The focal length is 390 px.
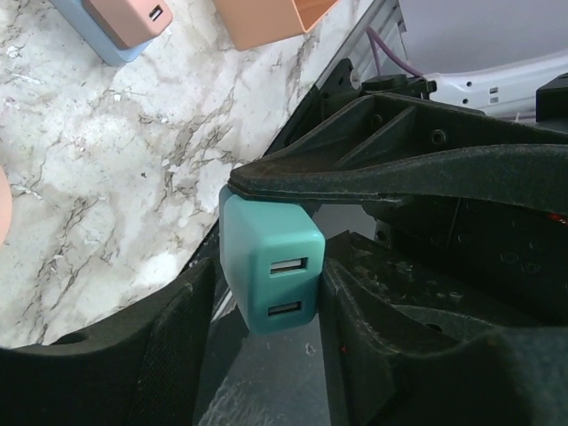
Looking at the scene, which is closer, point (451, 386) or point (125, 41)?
point (451, 386)

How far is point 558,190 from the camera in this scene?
0.117 meters

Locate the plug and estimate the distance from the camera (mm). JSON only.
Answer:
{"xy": [272, 257], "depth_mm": 118}

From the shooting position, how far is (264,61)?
445 millimetres

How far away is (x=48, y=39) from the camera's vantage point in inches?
10.69

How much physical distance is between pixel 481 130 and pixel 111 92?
279 mm

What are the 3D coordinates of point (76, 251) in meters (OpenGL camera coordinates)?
(-0.160, -0.030, -0.295)

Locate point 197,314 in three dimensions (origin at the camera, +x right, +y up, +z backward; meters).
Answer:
(-0.026, -0.030, -0.114)

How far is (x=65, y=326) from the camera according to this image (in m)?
0.292

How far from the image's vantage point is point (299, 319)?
13.4cm

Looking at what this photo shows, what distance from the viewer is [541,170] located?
11.7 centimetres

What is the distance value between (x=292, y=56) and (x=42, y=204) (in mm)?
338

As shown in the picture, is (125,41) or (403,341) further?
(125,41)

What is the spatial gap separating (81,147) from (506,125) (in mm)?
284

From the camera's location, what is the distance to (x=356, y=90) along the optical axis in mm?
517

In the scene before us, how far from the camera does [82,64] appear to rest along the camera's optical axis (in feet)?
0.955

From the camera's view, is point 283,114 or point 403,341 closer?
point 403,341

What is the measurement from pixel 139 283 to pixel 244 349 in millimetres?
164
